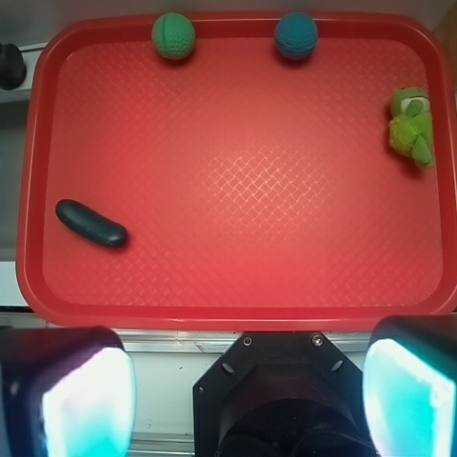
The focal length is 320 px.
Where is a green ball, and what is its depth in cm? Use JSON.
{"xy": [174, 35], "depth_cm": 29.9}
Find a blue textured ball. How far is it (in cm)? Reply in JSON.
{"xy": [296, 35], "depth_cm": 29.1}
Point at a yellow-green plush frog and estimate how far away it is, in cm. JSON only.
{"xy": [411, 123], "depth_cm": 27.5}
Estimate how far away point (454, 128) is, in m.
0.290
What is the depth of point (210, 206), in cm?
30.6
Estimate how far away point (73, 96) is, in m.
0.321
